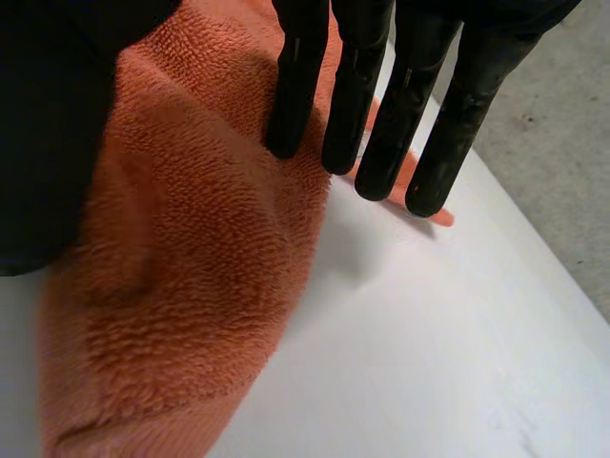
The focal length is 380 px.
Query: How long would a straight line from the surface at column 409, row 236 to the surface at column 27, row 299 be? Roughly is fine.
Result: It comes to 19 cm.
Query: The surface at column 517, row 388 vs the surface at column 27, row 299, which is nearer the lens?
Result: The surface at column 27, row 299, I think.
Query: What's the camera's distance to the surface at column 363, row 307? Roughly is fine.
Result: It's 16 cm away.
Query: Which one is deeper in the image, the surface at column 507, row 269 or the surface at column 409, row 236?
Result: I think the surface at column 507, row 269.
